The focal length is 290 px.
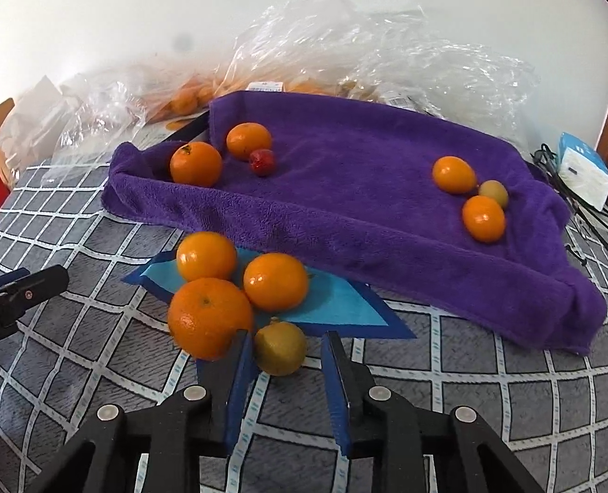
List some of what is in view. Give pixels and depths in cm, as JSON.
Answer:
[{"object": "big orange", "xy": [208, 317], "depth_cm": 11.6}]

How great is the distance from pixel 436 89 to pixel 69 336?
453mm

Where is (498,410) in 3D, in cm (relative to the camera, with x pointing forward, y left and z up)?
(10.5, -10.2, -8.1)

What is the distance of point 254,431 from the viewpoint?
0.341ft

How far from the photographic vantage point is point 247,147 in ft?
0.77

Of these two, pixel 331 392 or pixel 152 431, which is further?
pixel 331 392

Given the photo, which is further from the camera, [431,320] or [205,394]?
[431,320]

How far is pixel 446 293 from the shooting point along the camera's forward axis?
5.60 inches

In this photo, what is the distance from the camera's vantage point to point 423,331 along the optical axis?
0.466 feet

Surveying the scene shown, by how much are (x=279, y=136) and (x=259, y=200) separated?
0.511 ft

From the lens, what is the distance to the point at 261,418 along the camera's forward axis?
109 mm

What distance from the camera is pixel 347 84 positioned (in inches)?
13.49

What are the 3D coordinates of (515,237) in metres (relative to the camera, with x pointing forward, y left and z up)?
(0.181, -0.165, 0.010)

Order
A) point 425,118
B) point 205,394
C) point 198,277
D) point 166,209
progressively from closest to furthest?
point 205,394 → point 198,277 → point 166,209 → point 425,118

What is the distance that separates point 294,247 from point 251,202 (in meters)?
0.04

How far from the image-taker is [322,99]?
0.29 m

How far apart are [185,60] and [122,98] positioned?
0.17 m

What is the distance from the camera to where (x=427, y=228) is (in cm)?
18.9
